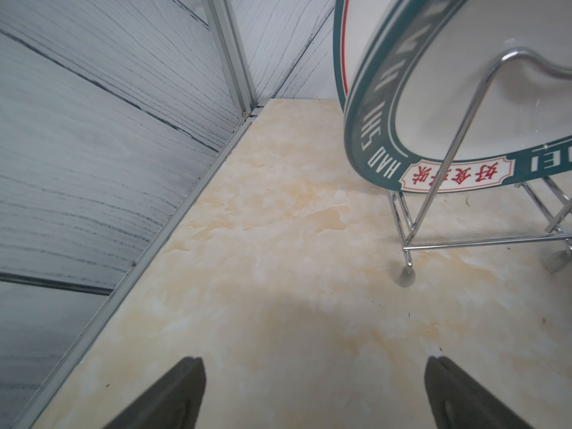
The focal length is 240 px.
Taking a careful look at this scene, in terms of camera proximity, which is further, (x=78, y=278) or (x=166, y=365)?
(x=78, y=278)

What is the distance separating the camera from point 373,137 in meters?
0.110

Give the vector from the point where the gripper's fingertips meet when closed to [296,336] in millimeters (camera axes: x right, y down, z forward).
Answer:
(-1, 26, 74)

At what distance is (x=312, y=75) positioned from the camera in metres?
0.369

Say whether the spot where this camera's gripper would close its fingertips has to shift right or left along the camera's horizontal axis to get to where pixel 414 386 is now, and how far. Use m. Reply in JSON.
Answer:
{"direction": "right", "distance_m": 0.069}

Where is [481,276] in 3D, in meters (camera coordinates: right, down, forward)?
(0.148, 0.044, 0.167)

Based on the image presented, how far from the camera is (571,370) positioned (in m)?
0.122

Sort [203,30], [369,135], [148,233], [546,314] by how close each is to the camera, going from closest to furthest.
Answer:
[369,135]
[546,314]
[148,233]
[203,30]

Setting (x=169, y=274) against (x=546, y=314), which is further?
(x=169, y=274)

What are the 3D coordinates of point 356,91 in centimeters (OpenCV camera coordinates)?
(2.7, -4.2, 8.9)

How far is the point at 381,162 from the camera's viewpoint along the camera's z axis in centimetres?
13.3

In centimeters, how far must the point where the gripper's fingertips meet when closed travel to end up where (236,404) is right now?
8.9

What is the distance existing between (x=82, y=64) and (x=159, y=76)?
0.075m

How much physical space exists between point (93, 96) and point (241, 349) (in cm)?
24.3

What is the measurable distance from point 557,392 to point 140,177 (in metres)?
0.376

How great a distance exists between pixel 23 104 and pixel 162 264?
0.145m

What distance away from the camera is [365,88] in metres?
0.086

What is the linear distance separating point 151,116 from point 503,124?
0.314 metres

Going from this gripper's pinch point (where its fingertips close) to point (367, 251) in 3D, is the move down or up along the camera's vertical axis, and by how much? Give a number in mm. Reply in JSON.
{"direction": "up", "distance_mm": 25}

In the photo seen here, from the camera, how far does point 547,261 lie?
0.533 feet

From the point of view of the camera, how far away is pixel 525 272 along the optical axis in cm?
16.2

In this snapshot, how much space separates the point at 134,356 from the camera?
0.180 meters

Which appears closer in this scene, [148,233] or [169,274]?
[169,274]

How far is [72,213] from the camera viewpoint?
22.9cm

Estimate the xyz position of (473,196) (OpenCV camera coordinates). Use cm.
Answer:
(17.6, -1.5, 21.1)

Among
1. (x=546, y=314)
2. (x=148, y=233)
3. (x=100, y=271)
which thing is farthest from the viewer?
(x=148, y=233)

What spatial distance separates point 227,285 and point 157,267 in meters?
0.073
